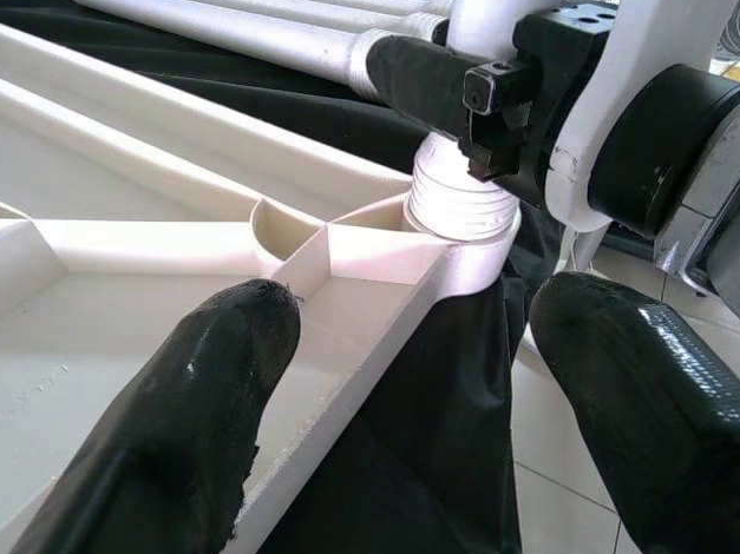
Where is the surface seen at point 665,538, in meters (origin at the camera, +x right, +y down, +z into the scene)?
(0.040, 0.036, 0.064)

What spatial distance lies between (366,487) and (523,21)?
0.164m

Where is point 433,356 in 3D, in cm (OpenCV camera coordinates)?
(3.0, 3.7, 22.1)

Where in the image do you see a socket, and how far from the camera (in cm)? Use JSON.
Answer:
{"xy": [473, 268], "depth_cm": 22.9}

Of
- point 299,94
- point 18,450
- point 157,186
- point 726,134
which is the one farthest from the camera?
point 299,94

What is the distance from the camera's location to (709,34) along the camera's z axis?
0.129m

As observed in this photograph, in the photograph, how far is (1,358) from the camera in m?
0.205

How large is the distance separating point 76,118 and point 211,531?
0.311m

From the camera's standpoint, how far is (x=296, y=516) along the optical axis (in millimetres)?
169

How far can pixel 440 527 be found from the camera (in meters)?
0.169

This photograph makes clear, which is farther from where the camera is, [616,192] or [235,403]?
[616,192]

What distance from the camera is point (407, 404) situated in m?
0.202

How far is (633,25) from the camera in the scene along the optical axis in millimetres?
117

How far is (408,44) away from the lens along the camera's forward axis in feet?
0.556

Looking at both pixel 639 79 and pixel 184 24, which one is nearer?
pixel 639 79

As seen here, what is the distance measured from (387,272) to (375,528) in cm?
10.9

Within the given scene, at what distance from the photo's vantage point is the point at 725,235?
0.116 m

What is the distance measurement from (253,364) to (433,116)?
118mm
